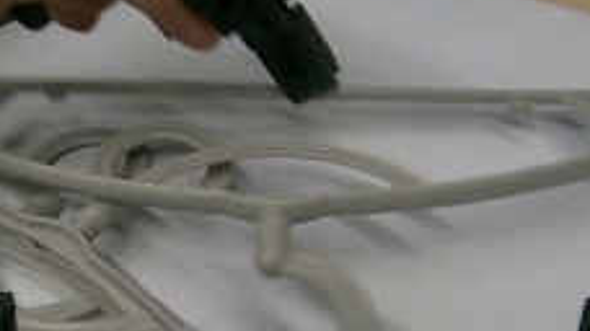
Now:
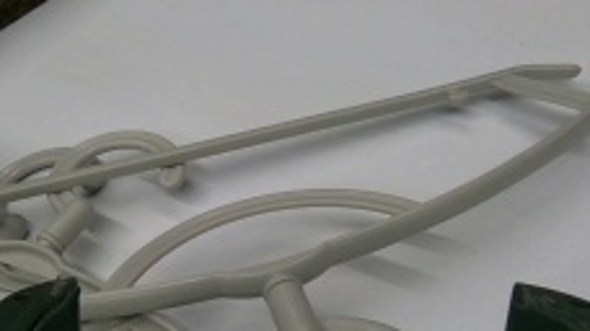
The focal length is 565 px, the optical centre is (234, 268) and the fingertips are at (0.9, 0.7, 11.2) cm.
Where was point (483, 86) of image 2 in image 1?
[549, 100]
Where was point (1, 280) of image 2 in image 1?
[25, 255]
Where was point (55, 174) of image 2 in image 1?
[101, 155]
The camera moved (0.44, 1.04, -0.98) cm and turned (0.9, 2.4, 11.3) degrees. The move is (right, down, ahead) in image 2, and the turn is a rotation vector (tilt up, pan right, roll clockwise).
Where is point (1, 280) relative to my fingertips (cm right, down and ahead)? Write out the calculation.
In image 1: (25, 255)
Lens distortion: small
Corrected for the turn = (25, 255) rotated by (-0.9, -2.4, -11.3) degrees = (0, 308)
Shift in y = 308 - 280 = 28 px
Pixels from centre = 308 - 268 = 40 px
Depth = (focal length * move down - pixels from centre * move ahead) / shift = (565 * 1.04 - 40 * (-0.98)) / 28 = (587.6 - (-39.2)) / 28 = 626.8 / 28 = 22.4 cm
Right of the camera = (x - centre x) * depth / focal length = (1 - 234) * 22.4 / 565 = -9.2 cm
Down from the camera = (y - centre y) * depth / focal length = (280 - 268) * 22.4 / 565 = 0.5 cm
From the fingertips = (right, down, depth) - fingertips = (-9.2, 0.5, 22.4) - (0.9, 0.7, 11.2) = (-10.1, -0.2, 11.2) cm
Between the fingers? no
